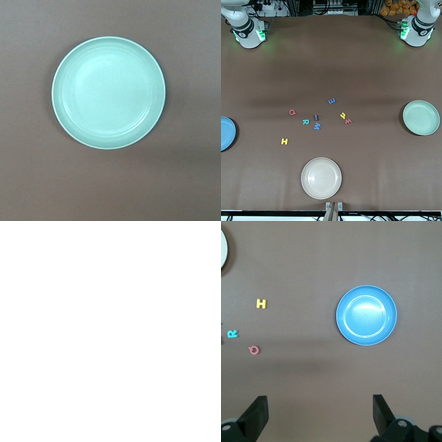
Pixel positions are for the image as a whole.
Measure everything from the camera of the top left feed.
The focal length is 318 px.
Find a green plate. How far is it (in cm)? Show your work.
Position in the image: (108, 92)
Opposite edges: (51, 92), (165, 92)
Apparent size = 165 - 51 = 114 px
Physical size: about 20.0 cm
Depth = focal length * physical size / apparent size = 318 * 20.0 / 114 = 55.8 cm
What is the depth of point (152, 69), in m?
0.553
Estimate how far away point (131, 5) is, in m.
0.543
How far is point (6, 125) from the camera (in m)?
0.607
